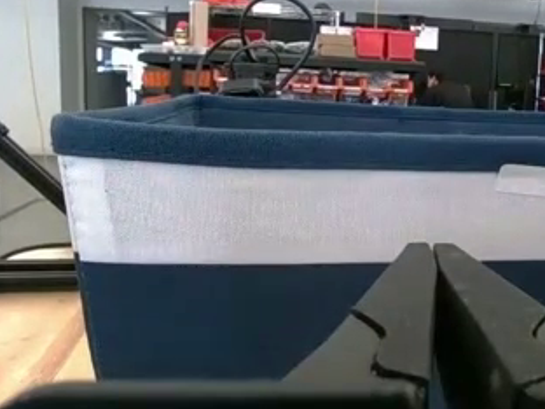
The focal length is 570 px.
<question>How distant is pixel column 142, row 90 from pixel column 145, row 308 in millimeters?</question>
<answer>2550</answer>
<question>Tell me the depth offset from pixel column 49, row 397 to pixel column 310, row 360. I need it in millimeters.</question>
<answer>26</answer>
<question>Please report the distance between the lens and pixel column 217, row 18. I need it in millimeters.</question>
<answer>2815</answer>
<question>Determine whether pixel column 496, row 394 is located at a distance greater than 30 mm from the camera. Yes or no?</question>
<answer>yes</answer>
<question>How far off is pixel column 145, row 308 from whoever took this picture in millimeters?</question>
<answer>154</answer>
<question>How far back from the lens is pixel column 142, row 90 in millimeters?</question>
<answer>2592</answer>
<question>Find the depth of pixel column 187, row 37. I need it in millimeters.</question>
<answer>2646</answer>
